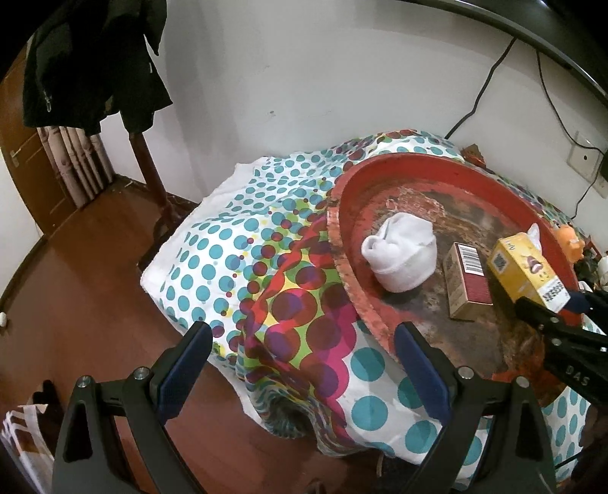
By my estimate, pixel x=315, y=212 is 15.4 inches from the camera.
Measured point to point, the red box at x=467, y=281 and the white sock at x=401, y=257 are 2.5 inches apart.
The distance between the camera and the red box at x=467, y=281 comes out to 5.8 inches.
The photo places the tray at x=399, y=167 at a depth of 10.8 inches.
